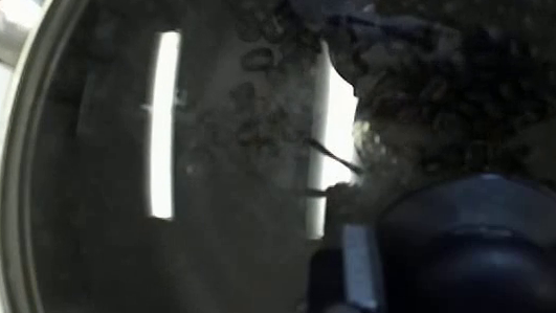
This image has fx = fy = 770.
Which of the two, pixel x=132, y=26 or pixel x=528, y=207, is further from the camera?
pixel x=132, y=26
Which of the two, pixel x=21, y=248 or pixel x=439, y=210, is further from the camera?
pixel x=21, y=248
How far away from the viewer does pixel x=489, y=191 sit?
16.5 cm
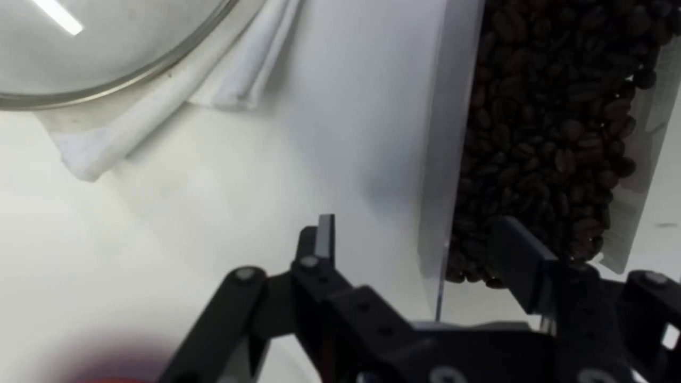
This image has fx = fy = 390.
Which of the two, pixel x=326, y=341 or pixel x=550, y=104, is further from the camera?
pixel x=550, y=104
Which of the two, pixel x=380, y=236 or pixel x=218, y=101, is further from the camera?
pixel x=380, y=236
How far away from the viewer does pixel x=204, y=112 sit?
18.4 cm
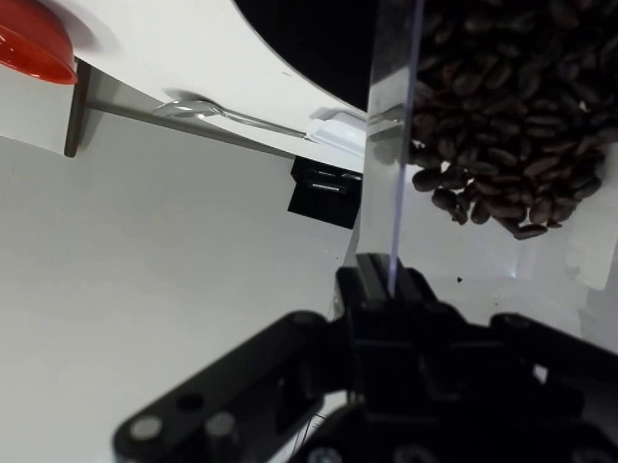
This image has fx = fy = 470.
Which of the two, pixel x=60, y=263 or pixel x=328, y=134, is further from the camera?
pixel x=60, y=263
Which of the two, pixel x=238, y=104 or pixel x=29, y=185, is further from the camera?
pixel x=29, y=185
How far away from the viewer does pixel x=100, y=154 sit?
165.9 cm
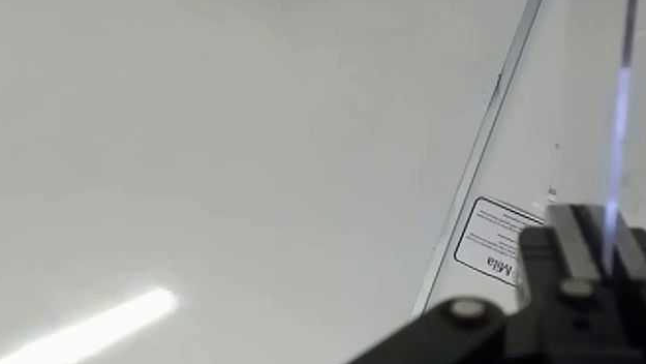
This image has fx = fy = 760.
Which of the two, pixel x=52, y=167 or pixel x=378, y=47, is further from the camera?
pixel x=52, y=167
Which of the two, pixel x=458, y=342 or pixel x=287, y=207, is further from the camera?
pixel x=287, y=207
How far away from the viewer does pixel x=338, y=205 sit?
160.1 cm
